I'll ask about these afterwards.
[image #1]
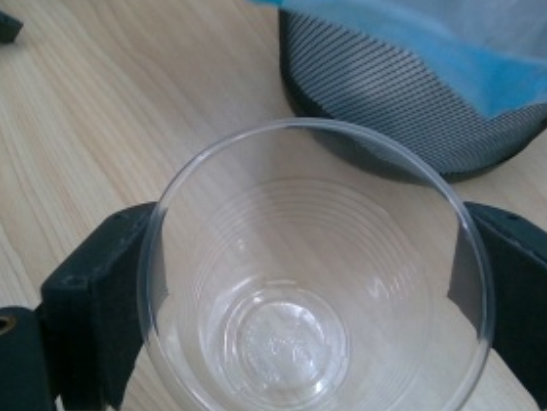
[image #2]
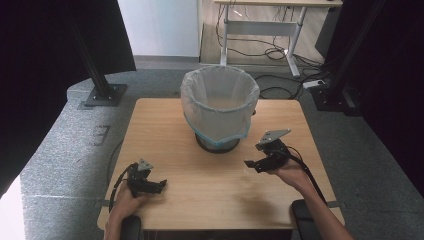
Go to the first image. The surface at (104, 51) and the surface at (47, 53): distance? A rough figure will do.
43 millimetres.
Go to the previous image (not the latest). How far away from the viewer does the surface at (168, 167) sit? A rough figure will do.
272 millimetres.
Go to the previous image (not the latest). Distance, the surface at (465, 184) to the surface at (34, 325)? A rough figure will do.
262 millimetres.
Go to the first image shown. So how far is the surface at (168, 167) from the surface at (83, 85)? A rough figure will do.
97 millimetres.
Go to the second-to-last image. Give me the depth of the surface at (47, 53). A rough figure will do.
316 millimetres.
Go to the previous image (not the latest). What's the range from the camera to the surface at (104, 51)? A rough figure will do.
317 millimetres.
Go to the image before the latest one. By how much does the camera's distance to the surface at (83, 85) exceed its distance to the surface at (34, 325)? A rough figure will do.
238 millimetres.
